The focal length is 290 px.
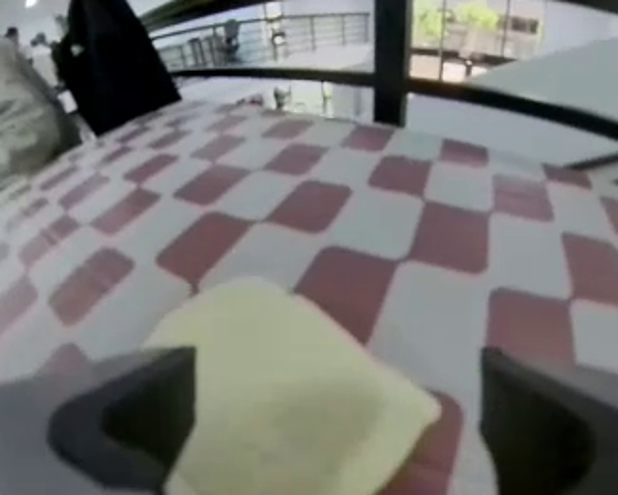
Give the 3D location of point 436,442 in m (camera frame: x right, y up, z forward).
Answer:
(0.061, -0.098, 0.121)

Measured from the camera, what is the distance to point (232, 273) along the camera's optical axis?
21.7 cm

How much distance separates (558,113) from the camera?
319 mm

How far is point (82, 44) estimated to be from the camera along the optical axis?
0.451 m

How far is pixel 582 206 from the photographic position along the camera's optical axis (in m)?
0.231

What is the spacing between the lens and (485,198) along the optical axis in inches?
10.09

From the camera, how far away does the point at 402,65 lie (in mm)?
403

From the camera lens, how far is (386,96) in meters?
0.452

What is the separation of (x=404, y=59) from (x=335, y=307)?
426 millimetres

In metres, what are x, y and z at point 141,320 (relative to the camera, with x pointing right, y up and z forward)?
(-0.119, -0.054, 0.188)

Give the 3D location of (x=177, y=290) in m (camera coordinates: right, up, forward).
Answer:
(-0.099, -0.033, 0.208)

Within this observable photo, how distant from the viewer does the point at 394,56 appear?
400 millimetres

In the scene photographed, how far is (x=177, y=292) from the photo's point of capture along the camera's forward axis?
0.206 metres
